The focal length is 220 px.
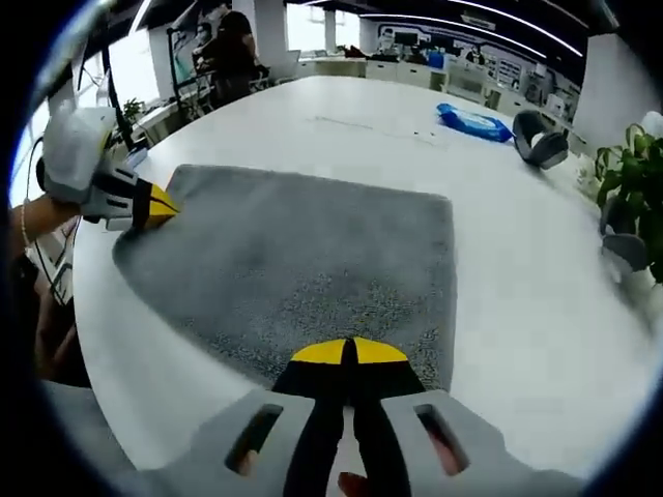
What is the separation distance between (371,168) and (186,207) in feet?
0.736

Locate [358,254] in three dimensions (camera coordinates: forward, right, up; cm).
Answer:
(15.4, 1.1, -0.9)

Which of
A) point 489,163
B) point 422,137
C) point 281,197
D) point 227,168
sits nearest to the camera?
point 281,197

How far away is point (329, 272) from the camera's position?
146mm

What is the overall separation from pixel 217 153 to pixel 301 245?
28.8 centimetres

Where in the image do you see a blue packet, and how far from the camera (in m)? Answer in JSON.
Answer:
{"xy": [471, 121], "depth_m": 0.358}

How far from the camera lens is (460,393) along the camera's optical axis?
0.329ft

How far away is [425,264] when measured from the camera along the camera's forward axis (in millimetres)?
147

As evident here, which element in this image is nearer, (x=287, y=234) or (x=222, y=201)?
(x=287, y=234)

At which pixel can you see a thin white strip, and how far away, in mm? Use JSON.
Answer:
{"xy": [363, 126], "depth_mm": 349}

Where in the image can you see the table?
[539, 311]

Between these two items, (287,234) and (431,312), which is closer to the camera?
(431,312)

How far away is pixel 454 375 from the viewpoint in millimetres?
110

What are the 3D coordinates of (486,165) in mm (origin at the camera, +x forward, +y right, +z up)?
(278, 226, 120)

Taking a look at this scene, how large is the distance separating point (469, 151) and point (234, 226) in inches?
14.31

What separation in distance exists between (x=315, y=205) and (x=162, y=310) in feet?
0.538

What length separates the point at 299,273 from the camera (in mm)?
147

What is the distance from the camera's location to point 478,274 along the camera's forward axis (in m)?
0.157

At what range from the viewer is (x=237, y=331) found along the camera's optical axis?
0.123 metres

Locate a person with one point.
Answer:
(233,52)

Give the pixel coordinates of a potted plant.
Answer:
[631,171]

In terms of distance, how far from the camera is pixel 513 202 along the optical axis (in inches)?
8.70
